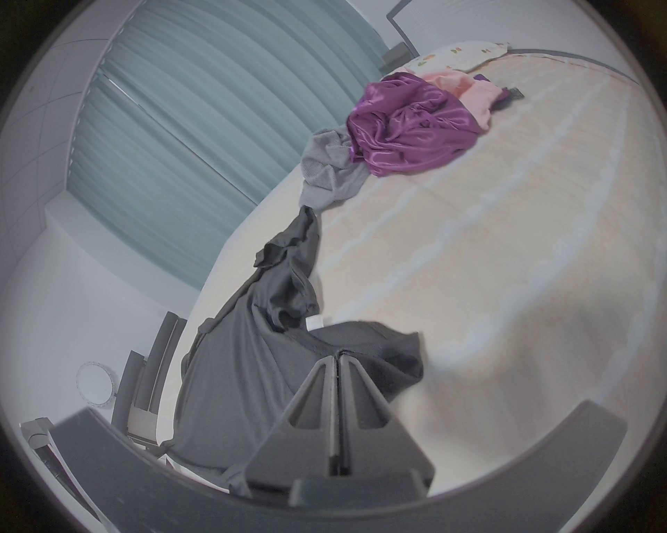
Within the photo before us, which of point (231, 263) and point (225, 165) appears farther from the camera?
point (225, 165)

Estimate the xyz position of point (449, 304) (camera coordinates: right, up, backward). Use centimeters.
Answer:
(8.0, -2.6, -11.1)

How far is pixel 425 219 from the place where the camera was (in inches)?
6.41

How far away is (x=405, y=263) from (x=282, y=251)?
0.214 metres

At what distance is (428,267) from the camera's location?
0.136m

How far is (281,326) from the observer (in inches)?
7.28

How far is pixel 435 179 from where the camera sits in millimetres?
181

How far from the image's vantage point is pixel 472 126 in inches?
5.97

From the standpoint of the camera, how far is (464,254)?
0.119 m

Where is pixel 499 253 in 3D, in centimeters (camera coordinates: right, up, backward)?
(11.8, 0.9, -10.0)

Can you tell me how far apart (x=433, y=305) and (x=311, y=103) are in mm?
1584

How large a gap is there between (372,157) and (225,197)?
66.75 inches

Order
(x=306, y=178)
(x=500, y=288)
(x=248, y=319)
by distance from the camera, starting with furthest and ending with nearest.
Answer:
(x=306, y=178) > (x=248, y=319) > (x=500, y=288)

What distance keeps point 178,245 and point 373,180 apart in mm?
2405

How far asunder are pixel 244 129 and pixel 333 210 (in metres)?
1.445

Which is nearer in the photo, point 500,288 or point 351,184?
point 500,288

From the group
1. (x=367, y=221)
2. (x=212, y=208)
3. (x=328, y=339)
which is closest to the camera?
(x=328, y=339)

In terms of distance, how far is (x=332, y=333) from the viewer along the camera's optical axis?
0.138m

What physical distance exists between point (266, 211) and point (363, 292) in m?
0.737

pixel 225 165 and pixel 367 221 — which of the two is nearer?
pixel 367 221

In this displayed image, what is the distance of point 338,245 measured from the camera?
0.234m

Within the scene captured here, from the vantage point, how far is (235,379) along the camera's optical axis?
205 millimetres

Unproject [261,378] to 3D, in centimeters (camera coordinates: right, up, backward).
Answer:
(-8.4, -13.0, -18.2)
